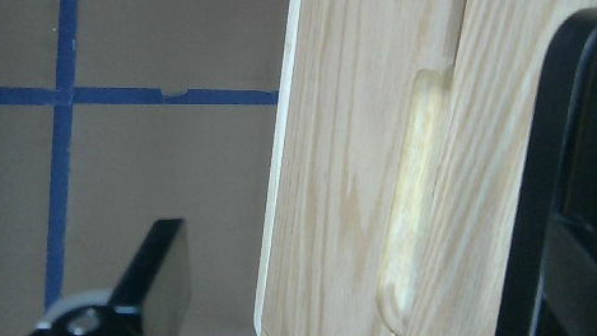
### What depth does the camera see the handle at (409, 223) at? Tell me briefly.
Relative to the camera, the handle at (409, 223) sits at a depth of 256 millimeters.

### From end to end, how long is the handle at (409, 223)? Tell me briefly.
The physical length of the handle at (409, 223) comes to roughly 116 millimeters.

